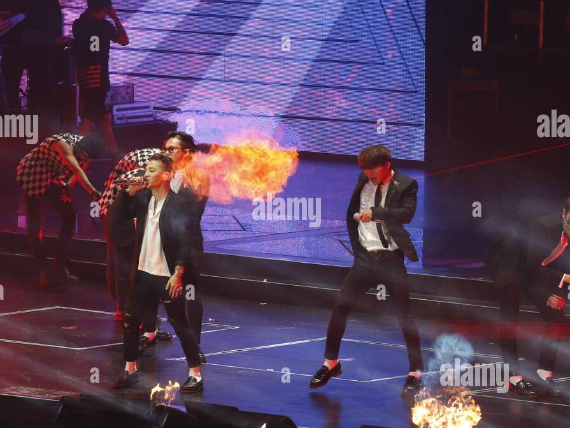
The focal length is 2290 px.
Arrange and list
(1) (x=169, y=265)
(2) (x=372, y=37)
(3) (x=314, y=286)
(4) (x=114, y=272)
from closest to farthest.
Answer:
(1) (x=169, y=265) < (4) (x=114, y=272) < (3) (x=314, y=286) < (2) (x=372, y=37)

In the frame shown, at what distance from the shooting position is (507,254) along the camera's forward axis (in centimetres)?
1612

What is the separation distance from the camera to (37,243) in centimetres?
2298

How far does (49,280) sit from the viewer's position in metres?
23.4

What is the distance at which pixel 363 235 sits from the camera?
1642 centimetres

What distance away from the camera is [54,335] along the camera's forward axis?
19413 mm

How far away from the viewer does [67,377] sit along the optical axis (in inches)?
650

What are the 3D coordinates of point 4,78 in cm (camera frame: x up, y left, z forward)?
(192, 397, 3240)

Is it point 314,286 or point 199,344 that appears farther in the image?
point 314,286

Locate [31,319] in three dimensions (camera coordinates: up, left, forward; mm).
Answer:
(-947, 2284, 20648)

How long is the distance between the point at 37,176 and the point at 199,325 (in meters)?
4.86

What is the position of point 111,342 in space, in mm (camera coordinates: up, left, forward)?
(-1062, 1430, 18912)

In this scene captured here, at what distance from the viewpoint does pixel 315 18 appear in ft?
99.1

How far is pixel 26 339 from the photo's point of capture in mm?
19007

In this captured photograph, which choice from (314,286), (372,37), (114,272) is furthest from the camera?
(372,37)

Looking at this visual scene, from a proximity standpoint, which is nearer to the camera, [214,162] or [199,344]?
[199,344]

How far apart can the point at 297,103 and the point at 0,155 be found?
484cm

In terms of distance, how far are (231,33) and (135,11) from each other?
1.86 m

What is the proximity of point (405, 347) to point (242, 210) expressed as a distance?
11713mm

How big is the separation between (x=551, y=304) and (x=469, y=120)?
14.0 metres

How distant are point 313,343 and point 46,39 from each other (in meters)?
13.7

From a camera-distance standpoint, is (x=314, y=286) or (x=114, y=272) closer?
(x=114, y=272)

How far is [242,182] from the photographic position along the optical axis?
33.3 metres
